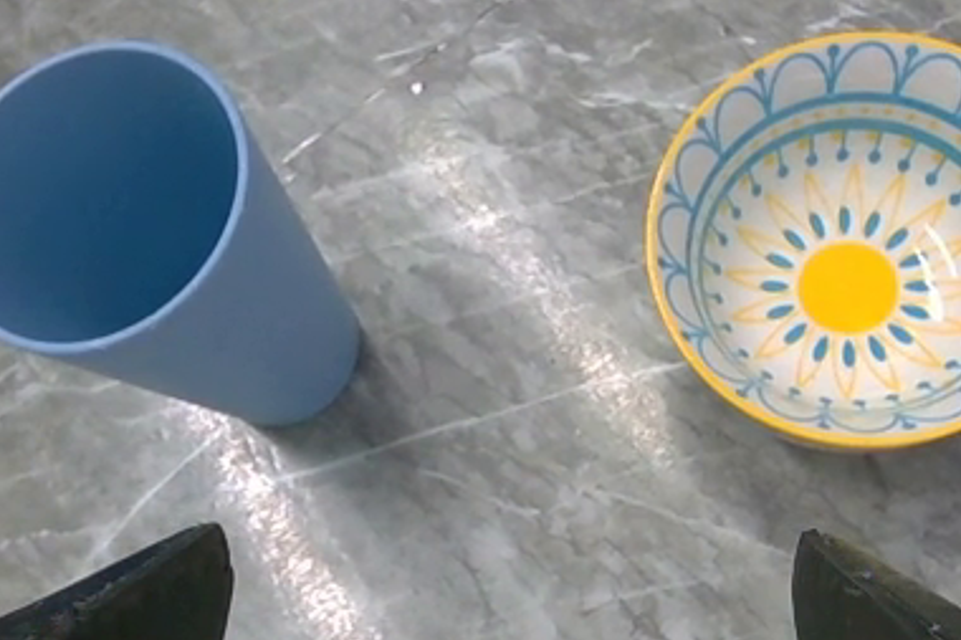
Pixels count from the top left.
[request] Suppose two copies of the light-blue cup located at (x=120, y=233) slid sideways at the same speed in opposite directions. Which way, right or left, is the one that exits the photo first going?
A. left B. right
[reply] A
[request] Which image direction, left or right, takes a centred tool away from the light-blue cup located at (x=120, y=233)?
A. right B. left
[reply] A
[request] If the left and right halves of the photo were swapped, would the patterned bowl located at (x=878, y=223) end up in the right half?
A. no B. yes
[reply] A
